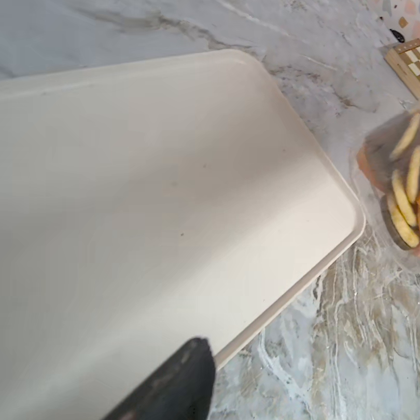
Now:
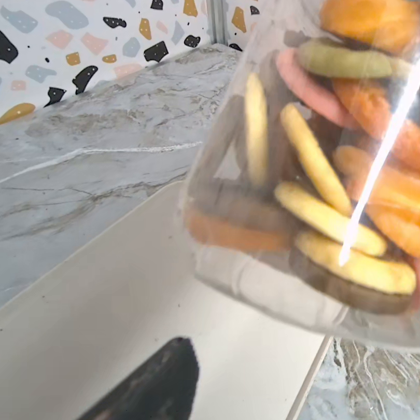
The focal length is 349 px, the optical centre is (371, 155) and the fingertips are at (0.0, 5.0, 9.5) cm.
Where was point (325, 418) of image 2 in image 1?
[289, 333]
